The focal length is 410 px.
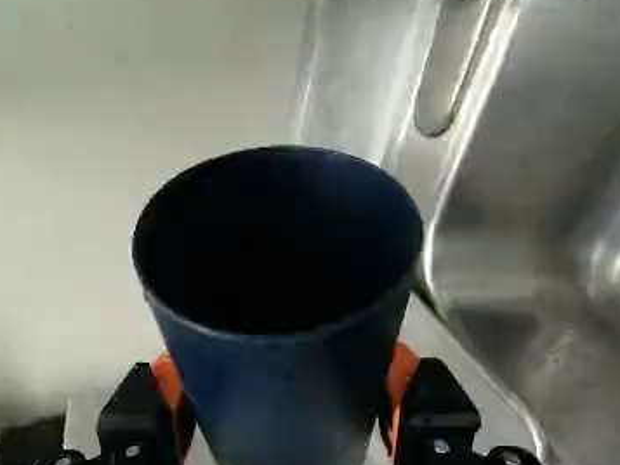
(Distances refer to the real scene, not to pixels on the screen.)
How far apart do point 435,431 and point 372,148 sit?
37.5cm

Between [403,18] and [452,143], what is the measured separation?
138 mm

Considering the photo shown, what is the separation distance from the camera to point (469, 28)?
34.2 centimetres

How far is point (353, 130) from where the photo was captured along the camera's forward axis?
0.455 meters

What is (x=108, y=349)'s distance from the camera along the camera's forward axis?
0.516m

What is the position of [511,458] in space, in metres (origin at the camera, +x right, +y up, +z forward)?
(0.058, -0.066, 0.118)

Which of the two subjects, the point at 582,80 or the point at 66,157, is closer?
the point at 582,80

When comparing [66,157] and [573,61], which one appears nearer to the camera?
[573,61]

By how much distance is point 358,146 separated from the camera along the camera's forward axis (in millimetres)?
465

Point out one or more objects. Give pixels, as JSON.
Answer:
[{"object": "dark cup", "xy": [294, 425]}]

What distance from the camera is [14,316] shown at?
44.6cm

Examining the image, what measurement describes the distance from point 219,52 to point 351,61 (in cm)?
12.7

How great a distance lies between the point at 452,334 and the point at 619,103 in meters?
0.239

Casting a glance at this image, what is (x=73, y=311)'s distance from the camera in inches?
18.56

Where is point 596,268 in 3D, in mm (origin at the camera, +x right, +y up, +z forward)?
(280, -36, 424)

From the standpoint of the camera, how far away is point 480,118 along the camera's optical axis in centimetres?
34.8

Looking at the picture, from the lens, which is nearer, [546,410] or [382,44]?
[546,410]

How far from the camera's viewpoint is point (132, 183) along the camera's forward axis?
1.402 feet
